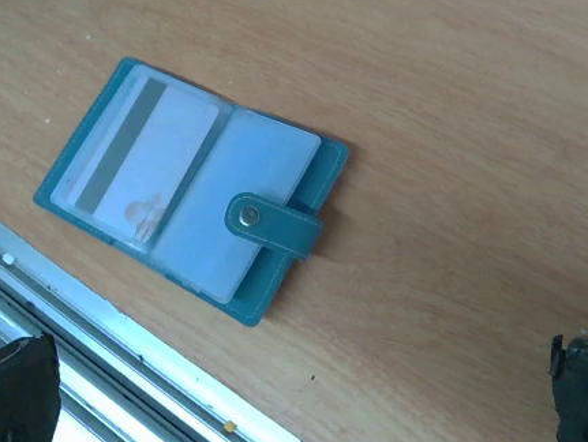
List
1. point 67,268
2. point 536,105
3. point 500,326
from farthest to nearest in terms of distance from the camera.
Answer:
point 67,268 > point 536,105 > point 500,326

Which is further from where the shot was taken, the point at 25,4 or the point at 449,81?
the point at 25,4

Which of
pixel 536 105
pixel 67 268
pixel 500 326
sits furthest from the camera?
pixel 67 268

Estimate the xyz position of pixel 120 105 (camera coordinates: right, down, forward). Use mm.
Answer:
(-101, -67, 309)

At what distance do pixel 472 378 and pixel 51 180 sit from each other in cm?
25.1

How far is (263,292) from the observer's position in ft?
0.86

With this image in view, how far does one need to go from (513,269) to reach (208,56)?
211 mm

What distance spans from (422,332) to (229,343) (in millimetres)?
97

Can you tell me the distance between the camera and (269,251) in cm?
26.3

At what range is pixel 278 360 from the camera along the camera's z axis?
27.5 centimetres

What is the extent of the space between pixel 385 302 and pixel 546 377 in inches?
3.19

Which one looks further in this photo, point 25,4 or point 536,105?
point 25,4

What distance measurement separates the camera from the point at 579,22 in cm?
28.8

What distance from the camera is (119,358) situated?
299 mm

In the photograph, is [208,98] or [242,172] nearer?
[242,172]

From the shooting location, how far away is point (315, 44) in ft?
1.02

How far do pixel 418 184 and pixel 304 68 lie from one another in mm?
95

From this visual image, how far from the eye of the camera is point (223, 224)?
27.1 cm

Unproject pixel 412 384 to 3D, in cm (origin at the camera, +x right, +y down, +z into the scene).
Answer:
(5.7, 7.8, 26.2)

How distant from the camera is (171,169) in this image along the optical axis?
0.29m

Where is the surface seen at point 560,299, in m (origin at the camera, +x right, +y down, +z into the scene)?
(0.128, 0.038, 0.259)

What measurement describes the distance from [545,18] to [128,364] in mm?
301

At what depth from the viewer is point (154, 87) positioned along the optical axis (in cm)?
30.6
